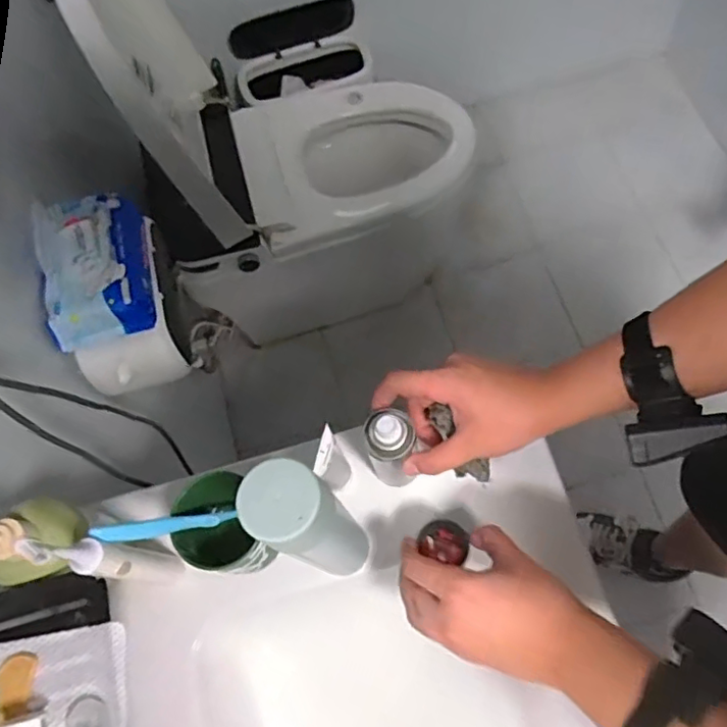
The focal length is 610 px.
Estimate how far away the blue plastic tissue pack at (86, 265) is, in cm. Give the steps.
Edge pixels: (84, 198), (108, 342)
Physical span ≈ 18.0 cm
Span in pixels = √((108 − 84)² + (342 − 198)²) = 146 px
Depth = focal length × physical span / span in pixels = 610 × 18.0 / 146 = 75.2 cm
